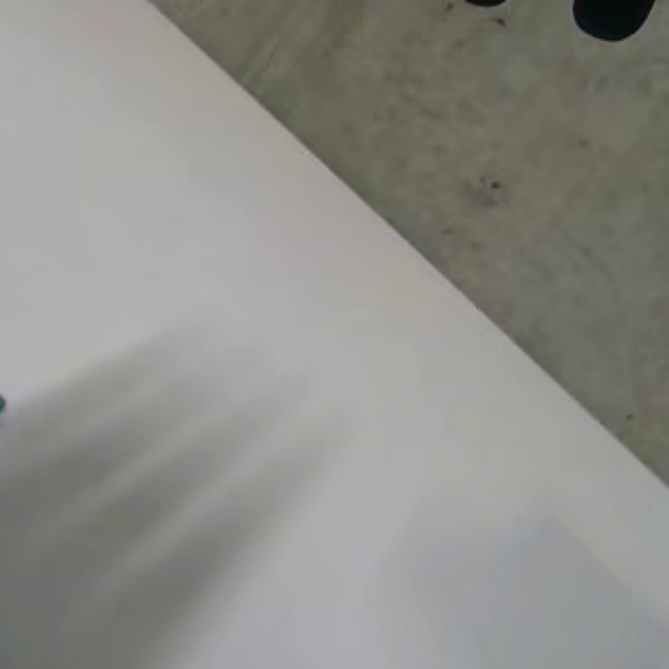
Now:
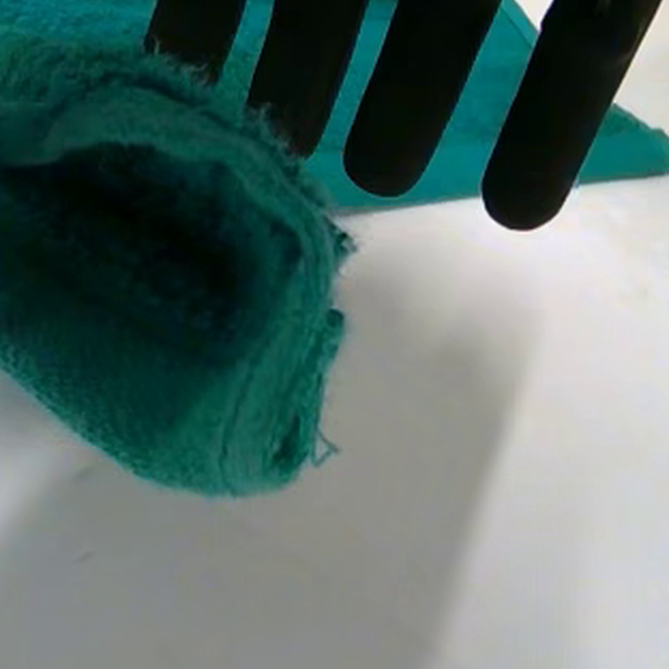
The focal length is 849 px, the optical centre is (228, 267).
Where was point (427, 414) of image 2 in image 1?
out of view
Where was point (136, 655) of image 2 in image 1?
out of view
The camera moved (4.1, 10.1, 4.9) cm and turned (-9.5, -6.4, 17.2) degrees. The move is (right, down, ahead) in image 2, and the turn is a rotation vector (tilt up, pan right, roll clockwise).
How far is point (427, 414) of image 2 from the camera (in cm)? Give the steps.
In image 1: out of view, so can't triangulate
Estimated depth: about 18.1 cm
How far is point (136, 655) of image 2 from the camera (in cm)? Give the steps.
In image 1: out of view, so can't triangulate
Estimated depth: about 12.9 cm
